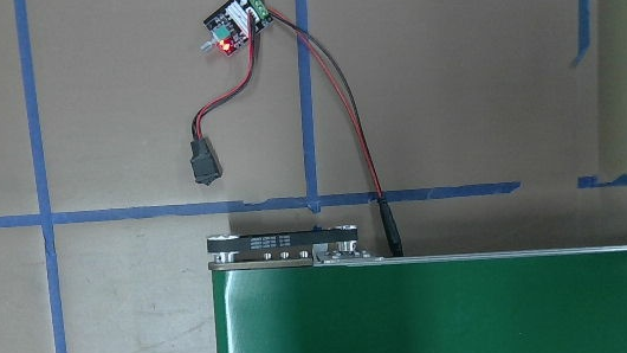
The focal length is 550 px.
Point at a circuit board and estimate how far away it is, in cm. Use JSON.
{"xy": [227, 25], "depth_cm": 46.7}
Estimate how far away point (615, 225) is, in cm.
49.6
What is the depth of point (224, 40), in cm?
46.7
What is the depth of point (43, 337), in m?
0.505
